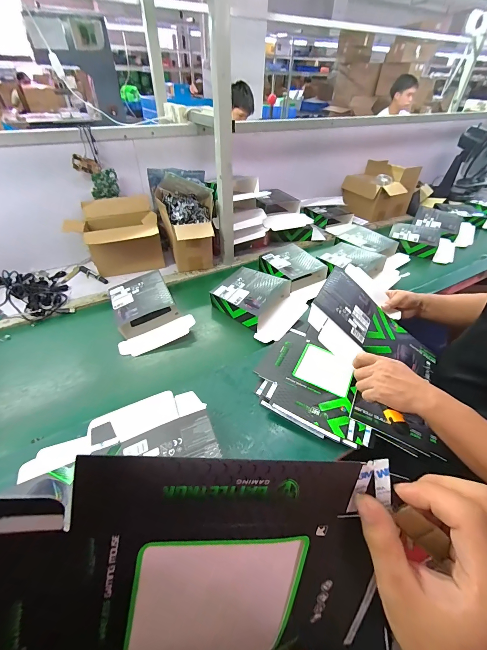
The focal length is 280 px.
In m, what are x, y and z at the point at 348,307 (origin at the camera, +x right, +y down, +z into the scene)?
(0.258, -0.042, 0.692)

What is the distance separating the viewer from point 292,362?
68.8cm

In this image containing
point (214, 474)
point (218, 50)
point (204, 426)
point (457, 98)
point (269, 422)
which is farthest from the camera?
point (457, 98)

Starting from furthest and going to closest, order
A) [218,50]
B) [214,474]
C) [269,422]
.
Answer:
[218,50], [269,422], [214,474]

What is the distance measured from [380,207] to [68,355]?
1526mm

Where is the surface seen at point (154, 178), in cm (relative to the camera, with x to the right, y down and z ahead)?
(-32.5, -53.4, 102.9)

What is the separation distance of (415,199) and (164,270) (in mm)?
1412

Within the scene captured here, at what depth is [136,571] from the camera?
0.600 feet

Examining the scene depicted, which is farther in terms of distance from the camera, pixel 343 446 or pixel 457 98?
pixel 457 98

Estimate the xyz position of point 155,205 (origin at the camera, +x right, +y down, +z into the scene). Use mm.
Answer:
(-337, -457, 1077)

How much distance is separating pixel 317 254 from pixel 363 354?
57.1cm

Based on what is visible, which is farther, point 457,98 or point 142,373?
point 457,98

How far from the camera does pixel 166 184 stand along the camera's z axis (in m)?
0.976

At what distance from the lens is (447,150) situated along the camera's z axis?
1847mm

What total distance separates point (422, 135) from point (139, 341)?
7.967 feet

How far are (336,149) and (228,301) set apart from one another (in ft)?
6.471

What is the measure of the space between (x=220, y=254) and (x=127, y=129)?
0.504 metres

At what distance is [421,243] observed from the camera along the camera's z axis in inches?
44.92

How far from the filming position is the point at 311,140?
2.060 meters

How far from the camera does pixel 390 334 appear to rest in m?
0.731

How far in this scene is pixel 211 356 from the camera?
727mm

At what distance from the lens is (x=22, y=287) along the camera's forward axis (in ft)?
2.984

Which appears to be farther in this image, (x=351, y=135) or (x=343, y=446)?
(x=351, y=135)
